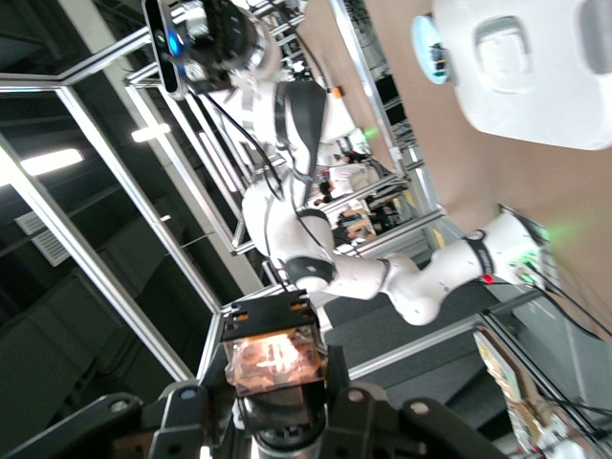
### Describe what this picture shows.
A tilted wrist-camera view of a robot workspace shows a white jointed robot arm, a metal frame, a tan surface and black gripper parts in the foreground.

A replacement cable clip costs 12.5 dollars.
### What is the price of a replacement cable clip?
12.5 dollars

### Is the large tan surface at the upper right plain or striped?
Plain

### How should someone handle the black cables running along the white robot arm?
Move them gently and keep them clear of the joints so they don't get pinched or pulled.

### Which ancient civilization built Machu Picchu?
The Inca civilization built Machu Picchu.

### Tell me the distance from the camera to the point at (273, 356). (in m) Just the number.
0.13

